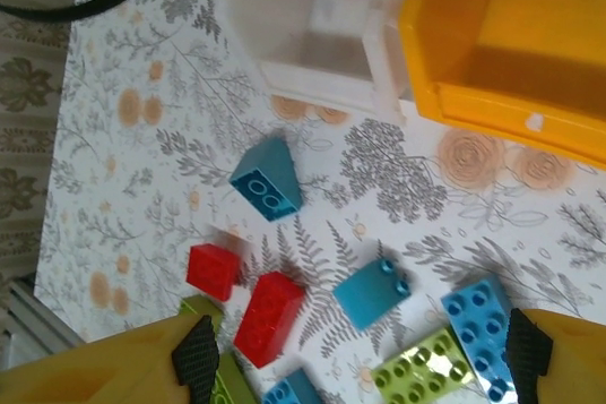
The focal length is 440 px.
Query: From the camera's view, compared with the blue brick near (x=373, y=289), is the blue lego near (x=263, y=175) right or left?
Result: Left.
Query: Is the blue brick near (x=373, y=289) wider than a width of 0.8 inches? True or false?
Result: True.
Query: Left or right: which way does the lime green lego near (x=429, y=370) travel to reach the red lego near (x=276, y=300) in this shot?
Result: Left.
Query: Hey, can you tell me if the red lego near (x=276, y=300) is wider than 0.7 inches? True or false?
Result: True.
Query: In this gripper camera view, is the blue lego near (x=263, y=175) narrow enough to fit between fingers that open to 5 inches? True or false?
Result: True.
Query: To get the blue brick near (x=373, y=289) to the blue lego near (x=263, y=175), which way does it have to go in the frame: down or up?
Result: Up.
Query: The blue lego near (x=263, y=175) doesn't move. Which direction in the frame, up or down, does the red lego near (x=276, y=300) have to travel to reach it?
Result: Up.
